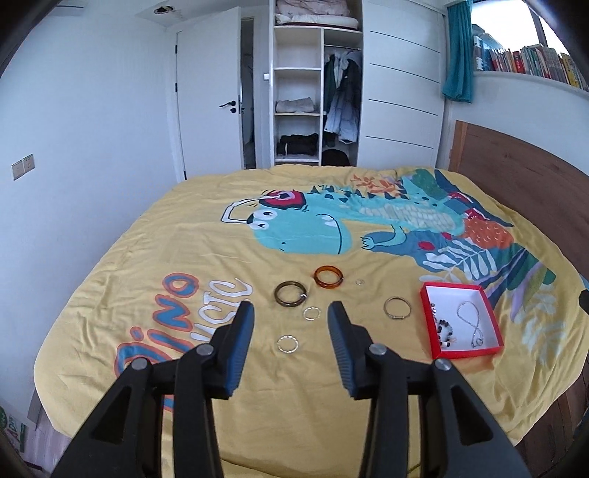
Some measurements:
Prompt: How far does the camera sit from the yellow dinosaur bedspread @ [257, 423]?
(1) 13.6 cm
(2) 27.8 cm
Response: (2) 27.8 cm

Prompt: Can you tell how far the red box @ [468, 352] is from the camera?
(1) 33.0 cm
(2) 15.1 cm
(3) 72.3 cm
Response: (1) 33.0 cm

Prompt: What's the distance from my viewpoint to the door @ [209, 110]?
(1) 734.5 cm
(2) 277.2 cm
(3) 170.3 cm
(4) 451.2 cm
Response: (3) 170.3 cm

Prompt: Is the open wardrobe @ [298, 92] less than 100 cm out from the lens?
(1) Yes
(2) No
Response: (2) No

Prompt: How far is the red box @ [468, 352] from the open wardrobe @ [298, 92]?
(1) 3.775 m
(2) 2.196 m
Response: (2) 2.196 m

